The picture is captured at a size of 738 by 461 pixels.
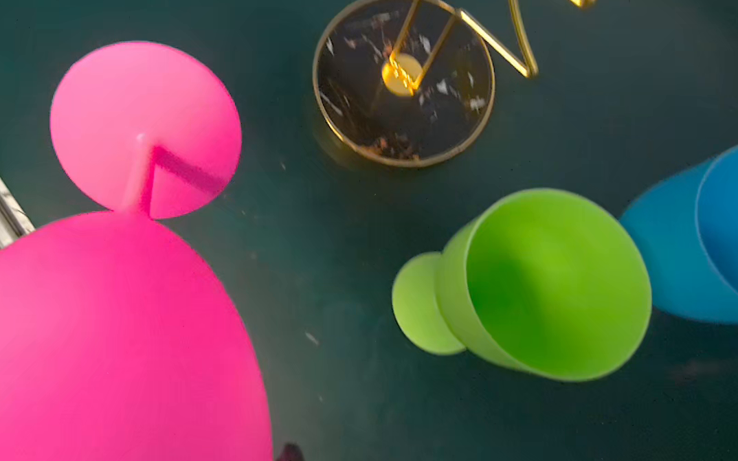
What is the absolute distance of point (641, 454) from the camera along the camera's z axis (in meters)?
0.41

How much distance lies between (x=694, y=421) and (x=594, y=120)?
233 mm

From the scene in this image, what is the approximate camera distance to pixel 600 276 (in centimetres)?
27.7

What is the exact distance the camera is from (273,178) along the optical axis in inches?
15.81

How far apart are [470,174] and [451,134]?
3.8 centimetres

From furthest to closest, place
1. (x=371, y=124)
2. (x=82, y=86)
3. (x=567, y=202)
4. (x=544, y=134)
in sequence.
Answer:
(x=544, y=134) → (x=371, y=124) → (x=567, y=202) → (x=82, y=86)

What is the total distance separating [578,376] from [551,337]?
5.0 cm

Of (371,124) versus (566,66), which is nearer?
(371,124)

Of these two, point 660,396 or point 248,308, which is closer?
point 248,308

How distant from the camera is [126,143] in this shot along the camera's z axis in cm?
12.2

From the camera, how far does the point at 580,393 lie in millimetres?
413

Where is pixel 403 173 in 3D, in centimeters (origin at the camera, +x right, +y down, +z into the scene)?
(2.5, -4.8, 42.3)

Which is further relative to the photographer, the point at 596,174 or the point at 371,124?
the point at 596,174

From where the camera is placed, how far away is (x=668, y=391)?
1.394 feet

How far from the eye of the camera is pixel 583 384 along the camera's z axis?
414mm

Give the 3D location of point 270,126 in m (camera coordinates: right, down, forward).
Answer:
(-0.091, -0.090, 0.410)

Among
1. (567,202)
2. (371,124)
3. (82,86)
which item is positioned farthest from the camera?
(371,124)

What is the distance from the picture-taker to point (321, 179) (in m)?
0.41

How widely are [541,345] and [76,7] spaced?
47.8cm

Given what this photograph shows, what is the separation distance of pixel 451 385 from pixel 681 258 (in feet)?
0.59

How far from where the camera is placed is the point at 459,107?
0.42 meters

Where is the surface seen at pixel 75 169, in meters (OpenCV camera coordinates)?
(-0.088, -0.017, 0.124)

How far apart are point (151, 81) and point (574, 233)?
23.1 cm
